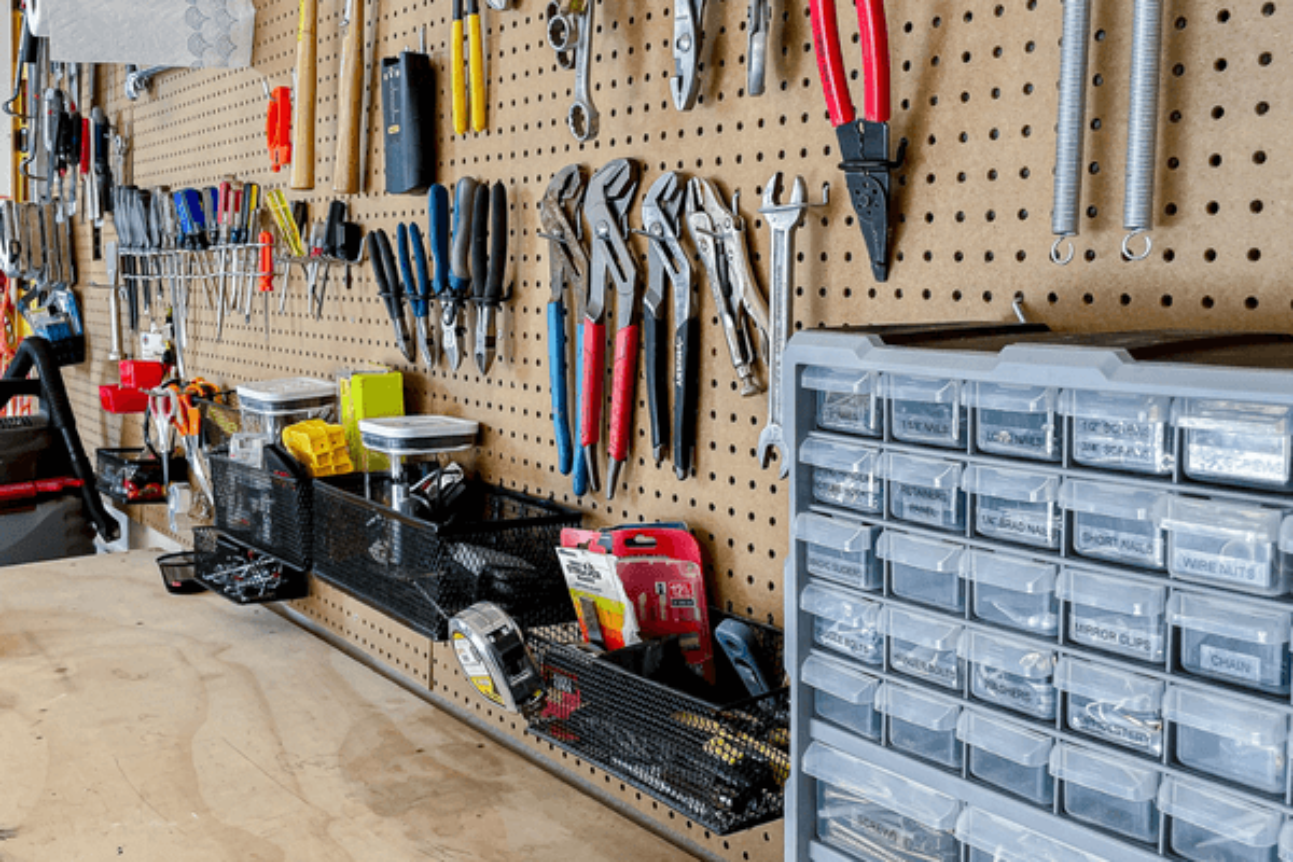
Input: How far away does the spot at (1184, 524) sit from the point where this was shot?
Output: Depth: 87.4 cm.
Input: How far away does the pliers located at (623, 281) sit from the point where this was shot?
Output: Depth: 138.3 cm.
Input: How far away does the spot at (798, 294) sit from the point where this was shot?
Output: Depth: 124.9 cm.
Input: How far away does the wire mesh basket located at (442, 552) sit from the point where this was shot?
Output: Depth: 143.5 cm.
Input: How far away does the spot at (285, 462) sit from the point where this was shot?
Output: Depth: 173.7 cm.
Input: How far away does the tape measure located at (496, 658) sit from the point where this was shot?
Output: Depth: 133.7 cm.
